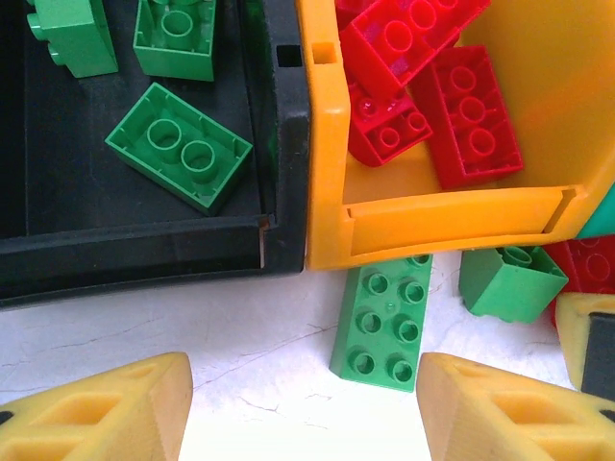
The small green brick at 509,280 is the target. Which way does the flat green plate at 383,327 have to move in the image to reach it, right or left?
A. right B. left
A
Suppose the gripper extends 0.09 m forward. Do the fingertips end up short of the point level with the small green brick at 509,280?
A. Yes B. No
B
